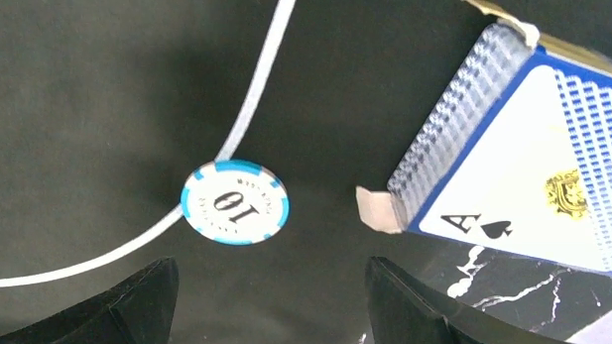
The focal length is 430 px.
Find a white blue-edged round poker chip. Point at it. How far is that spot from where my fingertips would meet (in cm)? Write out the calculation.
Where the fingertips would meet: at (271, 263), depth ≈ 14.9 cm
White blue-edged round poker chip: at (236, 203), depth ≈ 16.0 cm
Ahead = object depth − fingertip depth = 16.0 − 14.9 = 1.1 cm
Right of the fingertips ≈ -1.3 cm
Down from the fingertips ≈ -2.1 cm
Distance = √(ahead² + right² + down²) = √(1.1² + (-1.3)² + (-2.1)²) = 2.7 cm
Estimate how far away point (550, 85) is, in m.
0.107
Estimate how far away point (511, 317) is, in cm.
21.8
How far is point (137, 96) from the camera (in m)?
0.134
